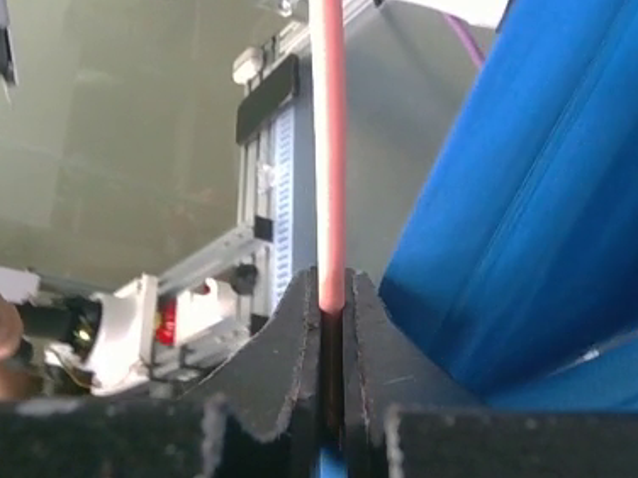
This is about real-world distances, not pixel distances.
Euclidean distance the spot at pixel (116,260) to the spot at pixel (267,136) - 1.34m
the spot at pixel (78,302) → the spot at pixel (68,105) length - 0.64m
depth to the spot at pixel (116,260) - 2.09m
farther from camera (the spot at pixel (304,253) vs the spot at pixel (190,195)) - the spot at pixel (190,195)
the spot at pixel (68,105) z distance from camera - 1.45m
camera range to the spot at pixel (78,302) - 0.97m
